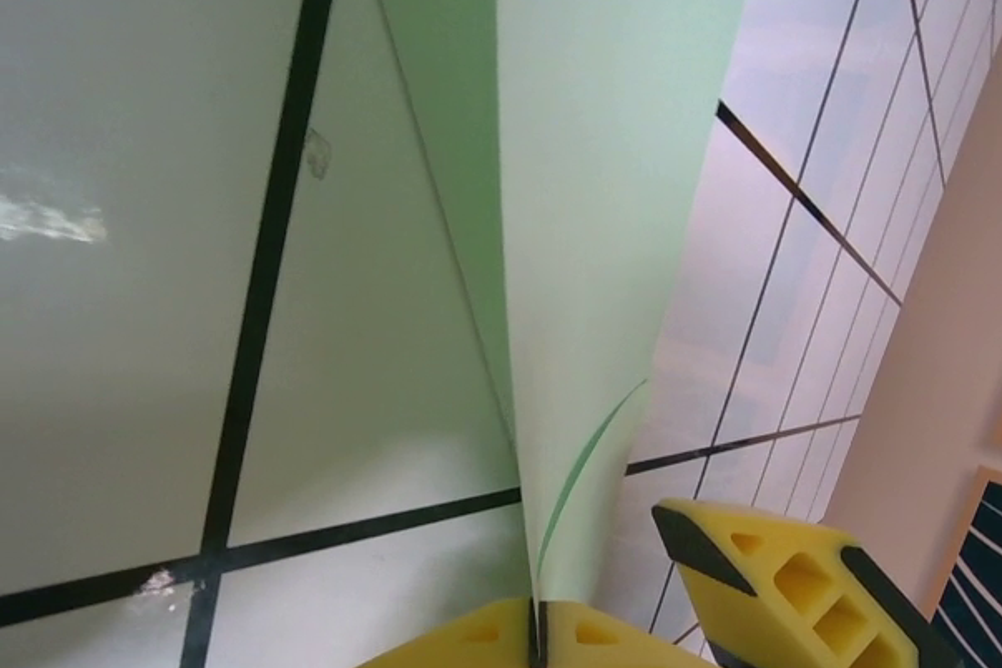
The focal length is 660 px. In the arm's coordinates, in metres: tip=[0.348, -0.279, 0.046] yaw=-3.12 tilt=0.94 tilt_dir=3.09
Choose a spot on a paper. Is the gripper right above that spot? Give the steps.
Paper: pixel (590, 241)
Where the gripper would land: (368, 532)
Offset right in the picture ≈ 0.065 m
Offset up in the picture ≈ 0.036 m
Picture right, in the arm's axes = (cos(yaw), sin(yaw)) = (cos(-3.12), sin(-3.12)) = (-1.000, -0.022)
Picture up, in the arm's axes = (-sin(yaw), cos(yaw)) = (0.022, -1.000)
Move = offset right · picture right + offset up · picture up = 0.065 · (-1.000, -0.022) + 0.036 · (0.022, -1.000) = (-0.064, -0.037) m
Target = tip + move = (0.348, -0.279) + (-0.064, -0.037) = (0.284, -0.316) m
Distance to move = √((-0.064)² + (-0.037)²) = 0.074 m
Lined up (within 0.02 m)? 0.074 ≥ 0.02, so no
